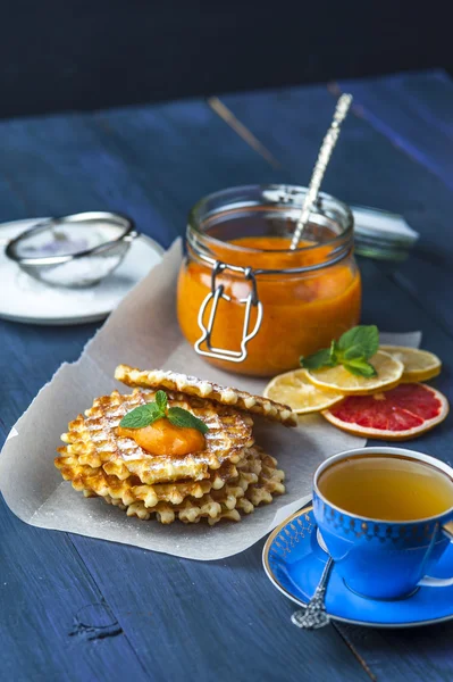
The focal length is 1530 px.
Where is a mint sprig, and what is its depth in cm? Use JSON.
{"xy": [161, 414], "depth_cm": 78.5}
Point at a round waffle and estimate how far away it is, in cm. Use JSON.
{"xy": [218, 498], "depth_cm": 77.5}
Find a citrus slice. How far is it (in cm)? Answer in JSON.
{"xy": [360, 383], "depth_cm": 87.8}
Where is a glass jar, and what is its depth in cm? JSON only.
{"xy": [266, 279], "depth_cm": 89.0}
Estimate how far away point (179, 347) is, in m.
0.961
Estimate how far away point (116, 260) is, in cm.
101.4
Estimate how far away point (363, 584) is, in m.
0.701
